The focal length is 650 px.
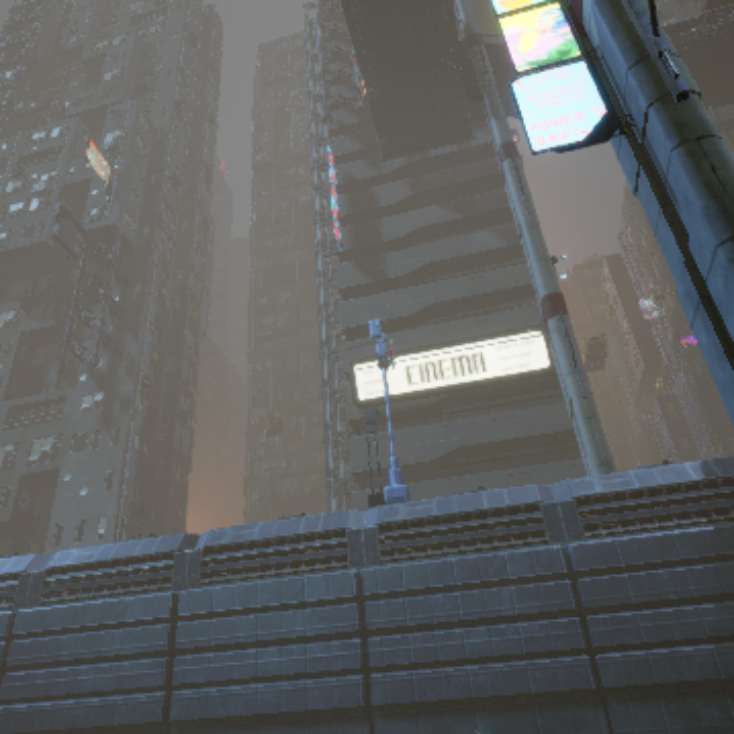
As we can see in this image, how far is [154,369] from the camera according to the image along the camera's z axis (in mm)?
47288

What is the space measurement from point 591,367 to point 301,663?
127 feet

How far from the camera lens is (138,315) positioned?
153 feet

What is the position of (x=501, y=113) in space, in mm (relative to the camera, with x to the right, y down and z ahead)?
(6545, -12579, 31932)

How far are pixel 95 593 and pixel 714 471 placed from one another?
785 inches

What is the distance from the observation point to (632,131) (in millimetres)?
10923

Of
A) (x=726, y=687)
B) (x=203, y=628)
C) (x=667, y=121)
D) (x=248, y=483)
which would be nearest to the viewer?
(x=667, y=121)

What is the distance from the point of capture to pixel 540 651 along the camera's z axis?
1807 centimetres

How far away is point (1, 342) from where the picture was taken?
1920 inches

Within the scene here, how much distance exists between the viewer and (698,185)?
8714mm

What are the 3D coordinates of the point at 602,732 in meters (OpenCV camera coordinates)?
(5.70, 8.92, 17.13)

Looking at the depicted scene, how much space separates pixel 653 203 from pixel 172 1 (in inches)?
2923

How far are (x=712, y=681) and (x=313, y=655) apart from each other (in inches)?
400

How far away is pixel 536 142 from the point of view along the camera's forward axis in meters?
10.6

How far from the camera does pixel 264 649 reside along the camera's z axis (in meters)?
19.6

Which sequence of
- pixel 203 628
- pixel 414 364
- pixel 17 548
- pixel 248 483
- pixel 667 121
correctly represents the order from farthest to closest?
pixel 248 483 → pixel 17 548 → pixel 414 364 → pixel 203 628 → pixel 667 121

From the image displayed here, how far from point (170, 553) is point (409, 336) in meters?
19.5

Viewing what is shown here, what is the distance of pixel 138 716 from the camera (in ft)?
63.9

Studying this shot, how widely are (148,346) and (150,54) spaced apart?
35.9 metres

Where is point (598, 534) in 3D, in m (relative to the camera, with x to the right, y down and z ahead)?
(6.55, 4.73, 19.62)

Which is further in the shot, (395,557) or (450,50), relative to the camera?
(450,50)

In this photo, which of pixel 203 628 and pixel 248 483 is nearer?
pixel 203 628

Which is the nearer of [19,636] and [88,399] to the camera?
[19,636]
